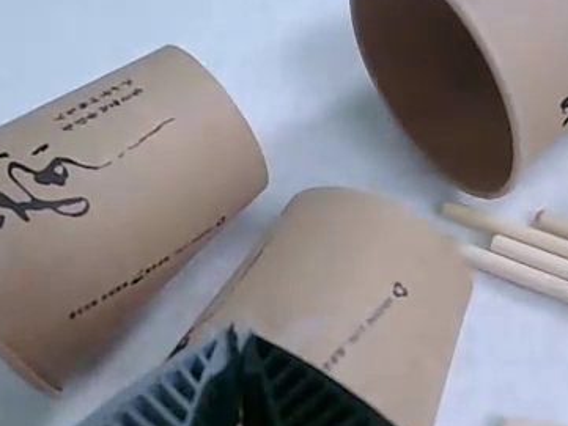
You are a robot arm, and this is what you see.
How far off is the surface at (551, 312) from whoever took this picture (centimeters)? 19.7
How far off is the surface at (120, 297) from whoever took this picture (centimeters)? 18.6
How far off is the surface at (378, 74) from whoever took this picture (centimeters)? 23.0
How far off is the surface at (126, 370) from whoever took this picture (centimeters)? 21.4
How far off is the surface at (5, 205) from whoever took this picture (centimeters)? 17.0
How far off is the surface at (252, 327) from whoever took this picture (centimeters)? 14.9
